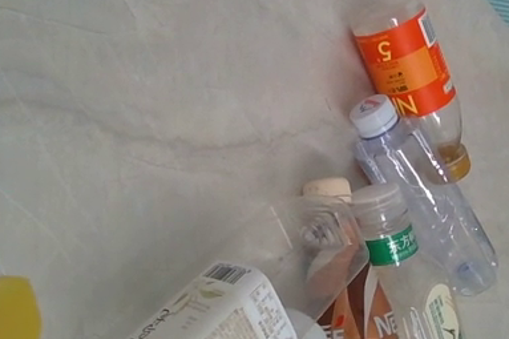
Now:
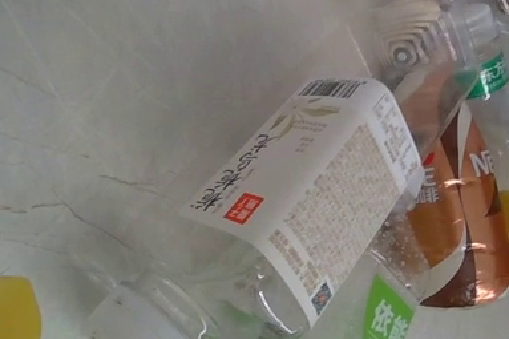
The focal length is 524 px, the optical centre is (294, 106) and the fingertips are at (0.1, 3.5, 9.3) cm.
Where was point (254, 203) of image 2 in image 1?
out of view
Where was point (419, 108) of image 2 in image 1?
[323, 279]
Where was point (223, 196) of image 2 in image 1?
out of view
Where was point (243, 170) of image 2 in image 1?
out of view
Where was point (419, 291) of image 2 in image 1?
out of view
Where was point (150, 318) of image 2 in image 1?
out of view
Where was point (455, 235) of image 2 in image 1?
out of view
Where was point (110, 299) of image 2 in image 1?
out of view
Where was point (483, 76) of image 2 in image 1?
[392, 246]
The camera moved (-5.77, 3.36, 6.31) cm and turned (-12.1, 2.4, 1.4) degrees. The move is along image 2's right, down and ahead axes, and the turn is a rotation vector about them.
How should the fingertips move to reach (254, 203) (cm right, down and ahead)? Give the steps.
Same point in image 1: out of view, so can't triangulate
Depth: about 15.9 cm
Right of the camera = (x - centre x) * depth / focal length = (254 - 294) * 15.9 / 524 = -1.2 cm
Down from the camera = (y - centre y) * depth / focal length = (203 - 106) * 15.9 / 524 = 2.9 cm
From the fingertips = (right, down, depth) - fingertips = (-1.2, 2.9, 15.9) - (0.1, 3.5, 9.3) = (-1.3, -0.6, 6.6) cm
Would the fingertips close on that exact spot? no
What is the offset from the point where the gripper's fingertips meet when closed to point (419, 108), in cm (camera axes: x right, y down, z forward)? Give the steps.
Same point in image 1: (323, 279)
Lens distortion: small
Without the rotation = (323, 279) rotated by (12.1, -2.4, -1.4) degrees = (303, 162)
Shift in x = 303 - 419 = -116 px
Pixels from centre = 303 - 294 = 9 px
Depth = (focal length * move right - pixels from centre * move ahead) / shift = (524 * (-5.77) - 9 * 6.31) / (-116) = (-3023.48 - 56.79) / (-116) = -3080.27 / (-116) = 26.6 cm
Right of the camera = (x - centre x) * depth / focal length = (419 - 294) * 26.6 / 524 = 6.3 cm
Down from the camera = (y - centre y) * depth / focal length = (108 - 106) * 26.6 / 524 = 0.1 cm
From the fingertips = (right, down, depth) - fingertips = (6.3, 0.1, 26.6) - (0.1, 3.5, 9.3) = (6.2, -3.4, 17.3) cm
Would the fingertips close on that exact spot? no
